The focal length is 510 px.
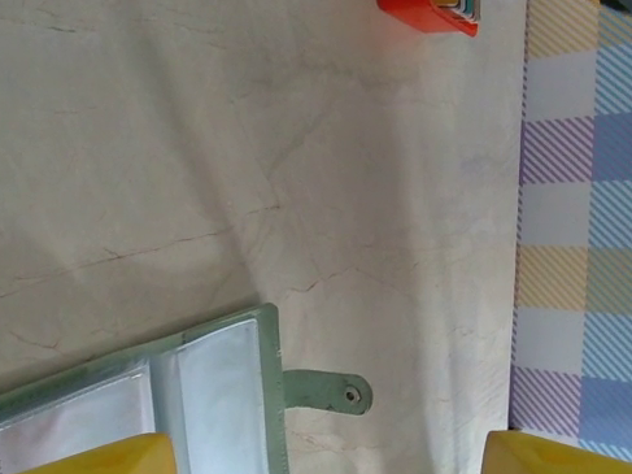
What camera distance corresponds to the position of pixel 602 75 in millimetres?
684

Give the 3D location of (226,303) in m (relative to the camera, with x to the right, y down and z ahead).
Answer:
(-0.042, 0.031, 0.240)

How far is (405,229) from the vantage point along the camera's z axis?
1.289 ft

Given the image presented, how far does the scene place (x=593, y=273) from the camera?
0.680m

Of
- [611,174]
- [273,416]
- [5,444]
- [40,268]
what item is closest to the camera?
[5,444]

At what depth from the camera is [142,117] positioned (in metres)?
0.202

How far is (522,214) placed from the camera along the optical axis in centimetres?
73.7

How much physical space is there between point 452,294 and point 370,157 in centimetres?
19.3

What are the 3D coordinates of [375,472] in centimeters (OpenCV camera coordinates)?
(4.4, 17.3, 36.5)

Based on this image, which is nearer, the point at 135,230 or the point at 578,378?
the point at 135,230

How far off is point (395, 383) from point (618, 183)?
0.477m

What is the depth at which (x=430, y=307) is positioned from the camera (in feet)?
1.428

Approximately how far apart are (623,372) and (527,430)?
0.515 ft

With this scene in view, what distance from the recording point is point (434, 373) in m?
0.447

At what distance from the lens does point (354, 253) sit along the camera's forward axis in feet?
1.094

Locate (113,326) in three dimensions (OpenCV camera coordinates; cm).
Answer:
(-7.7, 3.4, 19.2)

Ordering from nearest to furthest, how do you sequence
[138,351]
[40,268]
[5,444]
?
[5,444] < [40,268] < [138,351]

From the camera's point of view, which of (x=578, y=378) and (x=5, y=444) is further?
(x=578, y=378)

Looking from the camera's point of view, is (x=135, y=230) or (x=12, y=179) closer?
(x=12, y=179)

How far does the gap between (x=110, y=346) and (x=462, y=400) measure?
41.2cm

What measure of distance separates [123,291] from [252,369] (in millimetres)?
78

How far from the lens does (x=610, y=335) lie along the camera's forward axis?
66.5cm

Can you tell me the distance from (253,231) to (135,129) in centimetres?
7.8
